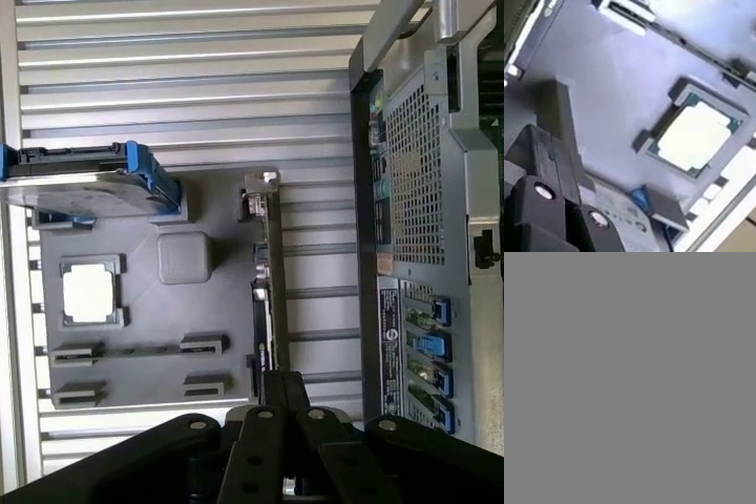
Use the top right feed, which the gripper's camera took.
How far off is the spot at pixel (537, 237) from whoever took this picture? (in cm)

It's 9.3 cm away.

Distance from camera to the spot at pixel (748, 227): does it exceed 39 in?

yes

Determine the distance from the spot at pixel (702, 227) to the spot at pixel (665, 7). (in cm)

Close to 19.4 cm.

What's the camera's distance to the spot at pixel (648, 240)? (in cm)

About 36.6 cm.

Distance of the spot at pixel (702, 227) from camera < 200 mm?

no

